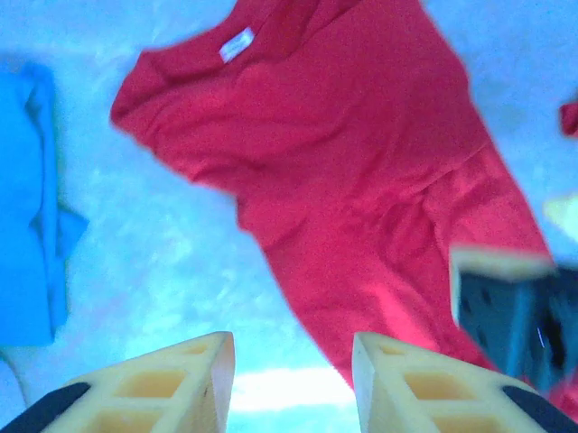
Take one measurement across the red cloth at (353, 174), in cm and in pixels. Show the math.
Actual span ≈ 24.7 cm
Opposite edges: (265, 254), (465, 74)
Span in pixels = √((465 − 265)² + (254 − 74)²) = 269 px
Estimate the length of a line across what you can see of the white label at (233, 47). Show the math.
Actual span ≈ 3.2 cm
Opposite edges: (221, 57), (252, 33)
Span in pixels = √((252 − 221)² + (57 − 33)²) = 39 px
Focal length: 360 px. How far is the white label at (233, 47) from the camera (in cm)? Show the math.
Depth = focal length × actual span / span in pixels = 360 × 3.2 / 39 = 29.5 cm
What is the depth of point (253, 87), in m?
0.28
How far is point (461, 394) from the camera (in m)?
0.07
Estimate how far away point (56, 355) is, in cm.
27.4
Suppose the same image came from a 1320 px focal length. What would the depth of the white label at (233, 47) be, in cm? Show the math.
Depth = focal length × actual span / span in pixels = 1320 × 3.2 / 39 = 108.3 cm
